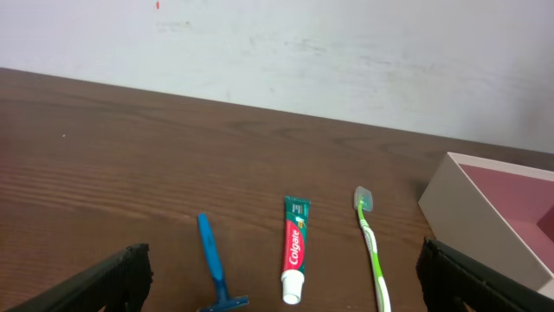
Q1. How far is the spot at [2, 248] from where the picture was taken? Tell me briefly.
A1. Estimated at 25.1 cm.

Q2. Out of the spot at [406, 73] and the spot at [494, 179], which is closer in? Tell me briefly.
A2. The spot at [494, 179], by the look of it.

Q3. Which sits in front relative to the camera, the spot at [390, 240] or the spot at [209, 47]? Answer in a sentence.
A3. The spot at [390, 240] is the nearer one.

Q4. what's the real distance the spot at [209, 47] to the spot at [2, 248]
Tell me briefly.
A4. Somewhere around 42.7 cm.

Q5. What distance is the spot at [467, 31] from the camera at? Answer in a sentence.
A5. It's roughly 53.3 cm from the lens.

